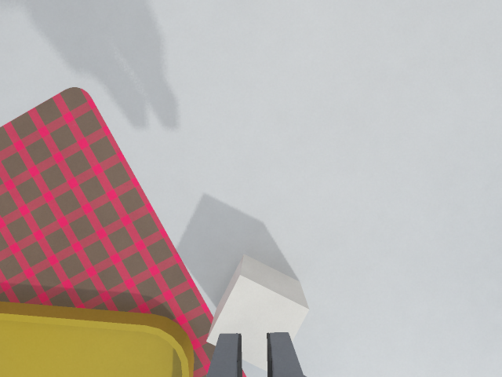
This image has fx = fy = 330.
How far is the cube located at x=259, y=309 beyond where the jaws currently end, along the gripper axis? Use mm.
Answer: ~71 millimeters
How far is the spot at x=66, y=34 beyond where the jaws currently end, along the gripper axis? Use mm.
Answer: ~129 millimeters
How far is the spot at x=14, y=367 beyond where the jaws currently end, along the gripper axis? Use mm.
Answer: ~126 millimeters
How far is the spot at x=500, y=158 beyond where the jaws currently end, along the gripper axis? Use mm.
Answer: ~118 millimeters
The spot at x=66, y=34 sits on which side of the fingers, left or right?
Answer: left
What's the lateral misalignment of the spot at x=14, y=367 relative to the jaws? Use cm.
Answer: left 20.6 centimeters
